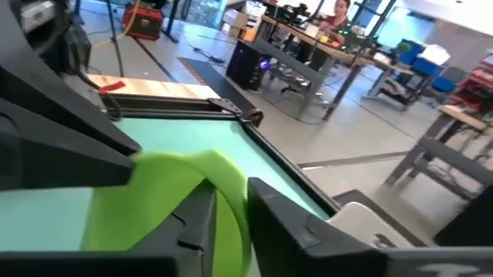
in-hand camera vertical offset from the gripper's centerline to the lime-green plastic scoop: 0.4in down.
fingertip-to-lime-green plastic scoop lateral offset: 1.6in to the left.
